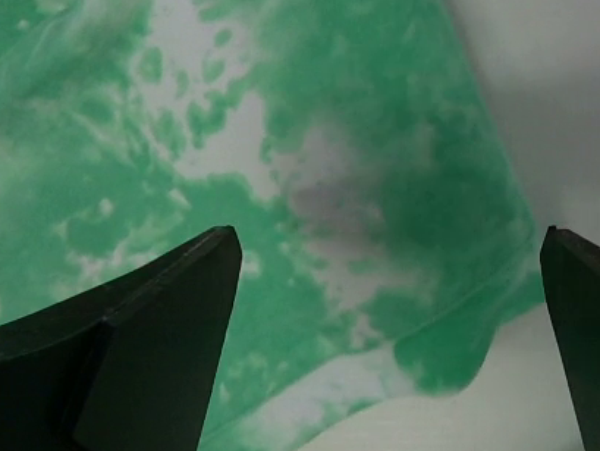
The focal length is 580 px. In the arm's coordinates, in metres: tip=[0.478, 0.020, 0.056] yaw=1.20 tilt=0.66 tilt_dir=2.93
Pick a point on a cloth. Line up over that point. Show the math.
Cloth: at (220, 47)
Spot straight below the gripper: (405, 194)
Offset right in the image ≈ -0.061 m
Offset up in the image ≈ 0.049 m
Image right, in the arm's axes = (cos(yaw), sin(yaw)) = (cos(1.20), sin(1.20)) = (0.362, 0.932)
Image up, in the arm's axes = (-sin(yaw), cos(yaw)) = (-0.932, 0.362)
Move = offset right × image right + offset up × image up = -0.061 × (0.362, 0.932) + 0.049 × (-0.932, 0.362) = (-0.068, -0.039) m
Goal = tip + move = (0.478, 0.020) + (-0.068, -0.039) = (0.410, -0.019) m
Distance to move = √((-0.068)² + (-0.039)²) = 0.078 m
Lined up before moving (within 0.02 m)? 0.078 ≥ 0.02, so no
